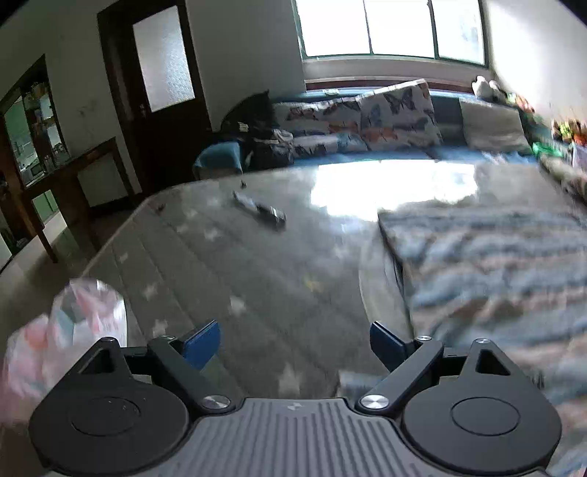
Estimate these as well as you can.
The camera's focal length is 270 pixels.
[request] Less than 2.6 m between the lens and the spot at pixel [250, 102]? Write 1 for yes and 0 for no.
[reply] 1
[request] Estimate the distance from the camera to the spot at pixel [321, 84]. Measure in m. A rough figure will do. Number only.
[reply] 1.6
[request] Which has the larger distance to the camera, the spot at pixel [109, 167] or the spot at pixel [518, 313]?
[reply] spot at pixel [109, 167]
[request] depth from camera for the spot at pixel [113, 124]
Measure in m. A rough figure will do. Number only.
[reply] 1.8
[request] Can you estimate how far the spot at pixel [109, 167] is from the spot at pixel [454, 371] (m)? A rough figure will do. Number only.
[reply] 2.8
